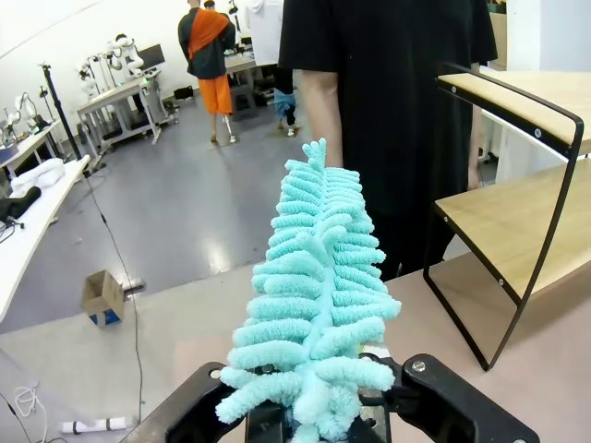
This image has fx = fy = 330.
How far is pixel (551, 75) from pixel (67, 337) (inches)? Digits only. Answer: 93.9
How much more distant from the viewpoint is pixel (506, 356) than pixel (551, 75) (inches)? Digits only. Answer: 2.6
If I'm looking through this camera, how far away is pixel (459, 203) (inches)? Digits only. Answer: 17.2
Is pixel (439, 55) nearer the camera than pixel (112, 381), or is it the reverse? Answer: pixel (439, 55)
